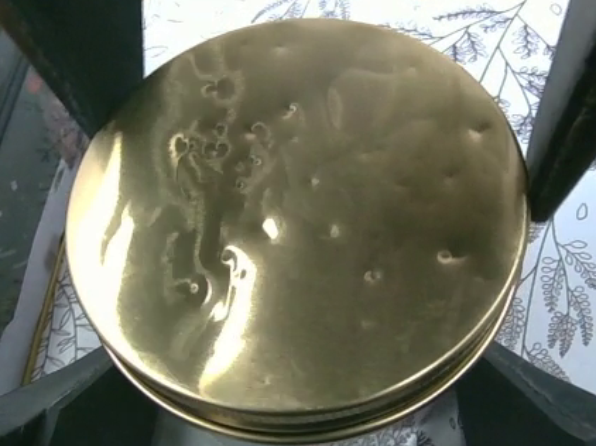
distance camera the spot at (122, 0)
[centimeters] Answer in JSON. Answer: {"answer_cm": 11.2}
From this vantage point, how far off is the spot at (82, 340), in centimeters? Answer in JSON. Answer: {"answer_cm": 15.5}
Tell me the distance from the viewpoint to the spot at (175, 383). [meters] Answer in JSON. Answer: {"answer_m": 0.082}
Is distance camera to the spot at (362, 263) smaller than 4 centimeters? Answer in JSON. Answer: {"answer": false}
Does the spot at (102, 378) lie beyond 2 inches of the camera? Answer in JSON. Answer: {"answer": true}
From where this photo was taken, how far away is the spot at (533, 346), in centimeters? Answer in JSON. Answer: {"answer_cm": 14.9}
